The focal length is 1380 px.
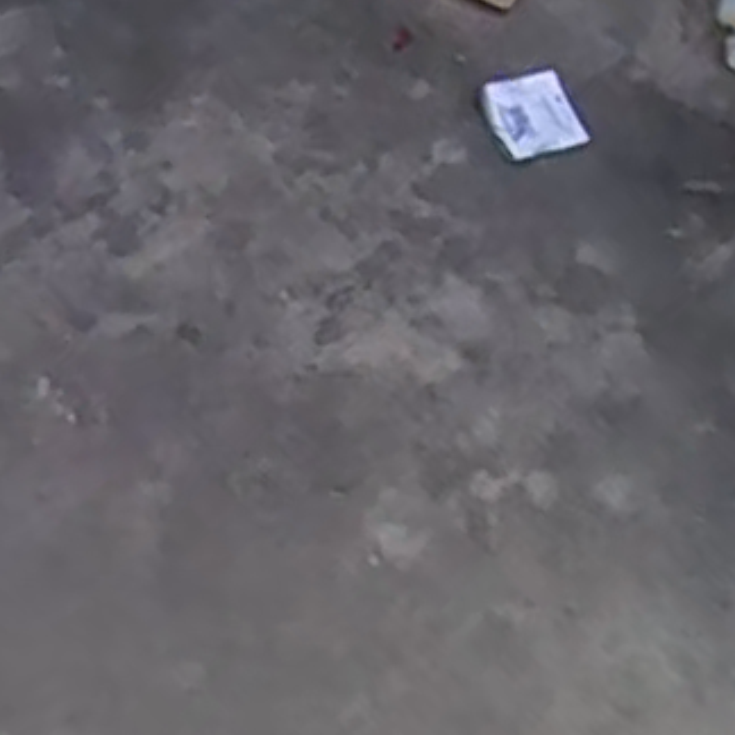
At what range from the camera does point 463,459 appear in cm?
147.0

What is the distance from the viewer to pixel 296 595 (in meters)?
1.404

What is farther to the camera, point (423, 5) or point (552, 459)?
point (423, 5)

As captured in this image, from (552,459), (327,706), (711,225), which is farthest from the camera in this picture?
(711,225)

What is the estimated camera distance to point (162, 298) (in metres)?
1.544

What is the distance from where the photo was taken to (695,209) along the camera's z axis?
164.4cm

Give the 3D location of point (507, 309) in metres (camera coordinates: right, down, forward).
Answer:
(0.159, -0.066, 1.570)

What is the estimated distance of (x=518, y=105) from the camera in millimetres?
1672

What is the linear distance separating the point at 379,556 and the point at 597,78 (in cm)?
67.8

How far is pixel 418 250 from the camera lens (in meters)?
1.600

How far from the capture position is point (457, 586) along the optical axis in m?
1.408

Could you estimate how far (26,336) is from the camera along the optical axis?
1.520m

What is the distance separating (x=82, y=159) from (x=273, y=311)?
298mm

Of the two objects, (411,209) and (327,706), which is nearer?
(327,706)

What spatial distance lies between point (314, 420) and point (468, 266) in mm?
272

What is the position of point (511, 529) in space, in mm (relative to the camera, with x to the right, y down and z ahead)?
(150, 169, 1438)

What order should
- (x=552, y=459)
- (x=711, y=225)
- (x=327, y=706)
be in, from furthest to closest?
(x=711, y=225) > (x=552, y=459) > (x=327, y=706)

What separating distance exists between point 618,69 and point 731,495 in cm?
56.6

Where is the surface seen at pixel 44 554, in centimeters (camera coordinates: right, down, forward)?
(-33.4, 19.3, 141.8)

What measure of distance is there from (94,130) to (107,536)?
50.0 cm

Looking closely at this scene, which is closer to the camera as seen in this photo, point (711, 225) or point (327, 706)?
point (327, 706)

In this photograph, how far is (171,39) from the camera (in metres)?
1.692

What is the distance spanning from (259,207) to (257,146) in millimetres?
84
